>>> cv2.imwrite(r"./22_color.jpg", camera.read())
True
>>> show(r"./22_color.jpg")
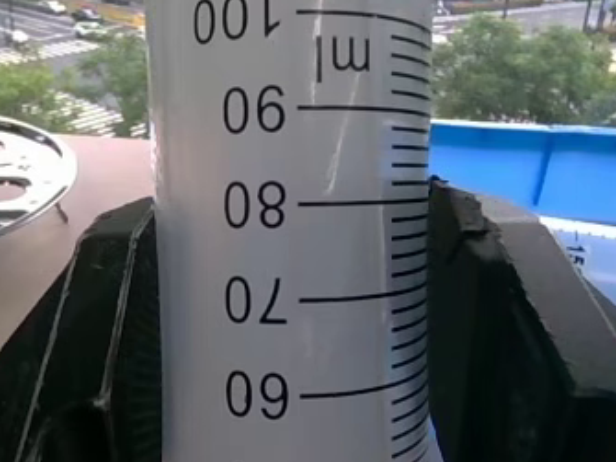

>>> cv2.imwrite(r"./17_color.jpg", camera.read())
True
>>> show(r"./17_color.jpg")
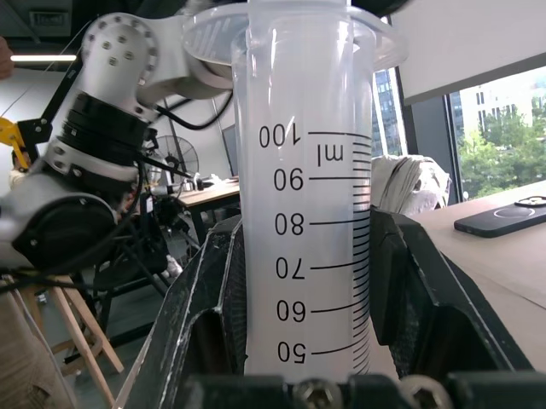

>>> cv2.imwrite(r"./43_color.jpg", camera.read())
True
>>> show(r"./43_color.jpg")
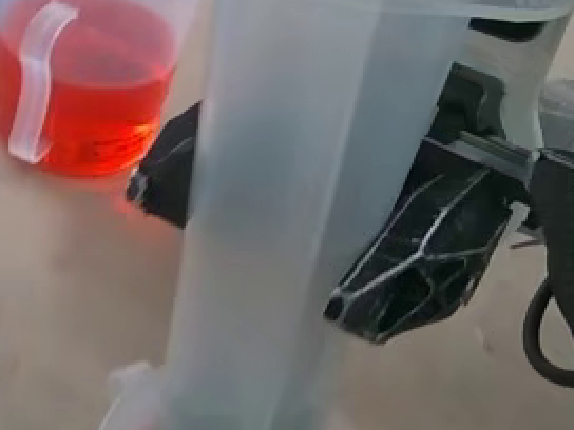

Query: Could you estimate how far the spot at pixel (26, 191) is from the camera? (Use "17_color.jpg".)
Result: Around 23.2 cm.
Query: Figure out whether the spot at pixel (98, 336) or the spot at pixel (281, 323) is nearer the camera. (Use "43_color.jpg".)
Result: Pretty sure it's the spot at pixel (281, 323).
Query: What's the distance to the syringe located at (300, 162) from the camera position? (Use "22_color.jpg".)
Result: I'd say 7.7 cm.
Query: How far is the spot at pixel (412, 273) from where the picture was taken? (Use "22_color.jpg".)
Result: Depth: 8.5 cm.
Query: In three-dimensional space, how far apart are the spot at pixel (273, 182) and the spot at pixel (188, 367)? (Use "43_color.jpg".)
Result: Straight line: 5.6 cm.
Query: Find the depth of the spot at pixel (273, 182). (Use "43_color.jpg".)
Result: 14.5 cm or so.
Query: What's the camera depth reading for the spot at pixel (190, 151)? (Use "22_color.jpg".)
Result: That's 7.9 cm.
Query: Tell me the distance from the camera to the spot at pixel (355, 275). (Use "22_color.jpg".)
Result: The depth is 8.1 cm.
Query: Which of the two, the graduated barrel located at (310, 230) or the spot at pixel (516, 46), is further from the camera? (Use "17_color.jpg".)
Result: The spot at pixel (516, 46) sits farther back.
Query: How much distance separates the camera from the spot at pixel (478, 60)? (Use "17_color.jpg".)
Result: The spot at pixel (478, 60) sits about 80.8 cm away.
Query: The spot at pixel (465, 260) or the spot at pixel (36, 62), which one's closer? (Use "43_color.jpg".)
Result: The spot at pixel (465, 260) is the nearer one.
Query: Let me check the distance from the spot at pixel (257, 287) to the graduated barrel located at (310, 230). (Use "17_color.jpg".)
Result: My estimate is 1.9 cm.
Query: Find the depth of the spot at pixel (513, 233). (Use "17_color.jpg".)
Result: The spot at pixel (513, 233) sits about 45.0 cm away.
